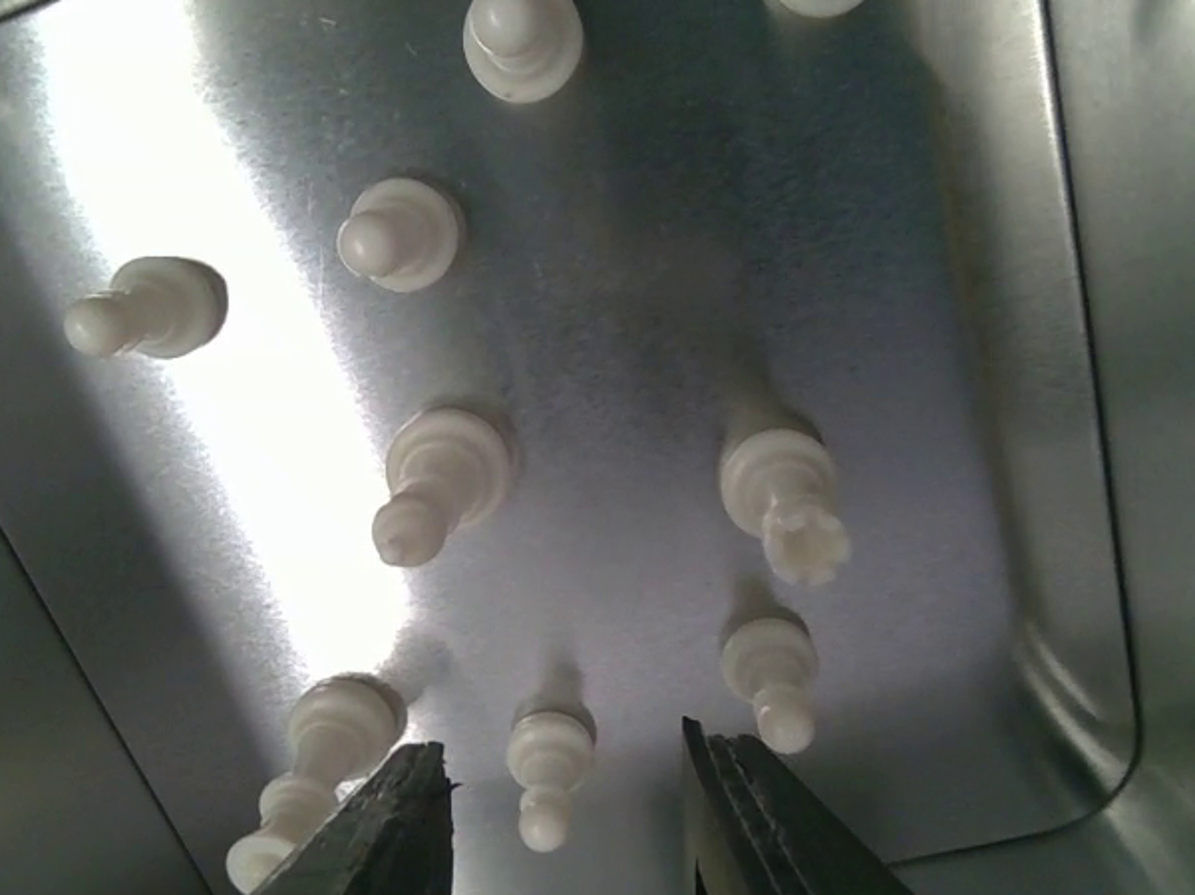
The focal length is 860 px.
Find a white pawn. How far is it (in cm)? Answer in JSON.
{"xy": [547, 756], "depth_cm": 14.9}
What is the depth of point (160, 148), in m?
0.126
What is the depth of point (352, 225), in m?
0.108
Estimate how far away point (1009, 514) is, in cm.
13.7
